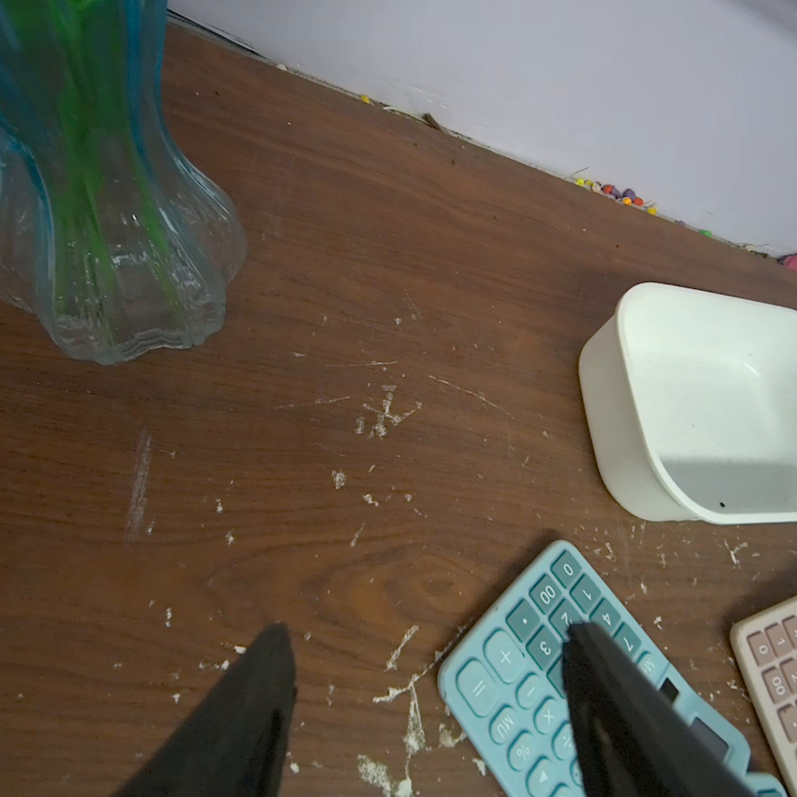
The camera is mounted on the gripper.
gripper-frame vertical shift to the teal calculator at (534, 663): 14.9 cm down
the teal calculator at (534, 663) depth along approach from the gripper tips: 9.6 cm
the teal calculator at (534, 663) lateral position vs fingertips: 6.1 cm to the right
